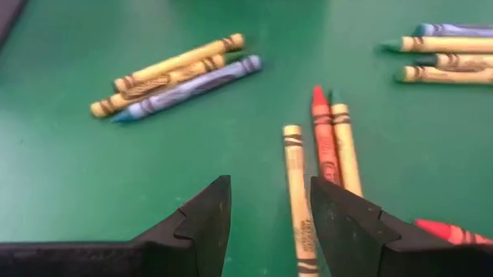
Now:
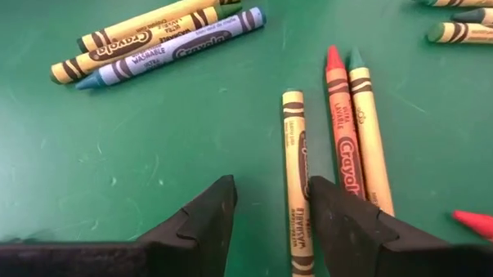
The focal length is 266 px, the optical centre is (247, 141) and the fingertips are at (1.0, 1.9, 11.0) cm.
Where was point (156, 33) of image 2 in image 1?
[174, 77]
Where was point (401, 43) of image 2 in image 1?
[374, 83]
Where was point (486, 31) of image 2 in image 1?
[439, 73]
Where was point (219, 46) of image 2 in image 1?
[226, 86]
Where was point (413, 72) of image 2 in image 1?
[383, 106]
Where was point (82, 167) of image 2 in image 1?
[114, 187]
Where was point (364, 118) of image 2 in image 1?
[342, 145]
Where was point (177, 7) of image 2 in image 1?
[190, 55]
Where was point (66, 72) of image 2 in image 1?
[102, 109]
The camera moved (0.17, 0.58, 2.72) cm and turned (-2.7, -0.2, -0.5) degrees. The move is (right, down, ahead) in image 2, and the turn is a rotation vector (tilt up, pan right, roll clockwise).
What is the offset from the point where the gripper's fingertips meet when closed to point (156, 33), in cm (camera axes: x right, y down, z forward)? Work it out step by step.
Same point in image 1: (174, 77)
Lens distortion: small
Corrected for the turn = (174, 77) rotated by (2.7, 0.2, 0.5) degrees = (175, 63)
Disparity in y = 63 - 33 = 30 px
Pixels from centre = 63 - 141 = -78 px
Depth = (focal length * move down - pixels from centre * move ahead) / disparity = (266 * 0.58 - (-78) * 2.72) / 30 = (154.28 - (-212.16)) / 30 = 366.44 / 30 = 12.2 cm
Right of the camera = (x - centre x) * depth / focal length = (156 - 247) * 12.2 / 266 = -4.2 cm
Down from the camera = (y - centre y) * depth / focal length = (33 - 141) * 12.2 / 266 = -5.0 cm
Offset = (right, down, depth) - fingertips = (-4.2, -5.0, 12.2) - (1.0, 1.9, 11.0) = (-5.2, -6.9, 1.2) cm
Would closing now pinch that exact spot? no
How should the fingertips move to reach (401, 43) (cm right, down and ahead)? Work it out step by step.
Same point in image 1: (374, 83)
Lens distortion: small
Corrected for the turn = (374, 83) rotated by (2.7, 0.2, 0.5) degrees = (377, 71)
Disparity in y = 71 - 43 = 28 px
Pixels from centre = 71 - 141 = -70 px
Depth = (focal length * move down - pixels from centre * move ahead) / disparity = (266 * 0.58 - (-70) * 2.72) / 28 = (154.28 - (-190.4)) / 28 = 344.68 / 28 = 12.3 cm
Right of the camera = (x - centre x) * depth / focal length = (401 - 247) * 12.3 / 266 = 7.1 cm
Down from the camera = (y - centre y) * depth / focal length = (43 - 141) * 12.3 / 266 = -4.5 cm
Offset = (right, down, depth) - fingertips = (7.1, -4.5, 12.3) - (1.0, 1.9, 11.0) = (6.1, -6.4, 1.3) cm
Would closing now pinch that exact spot? no
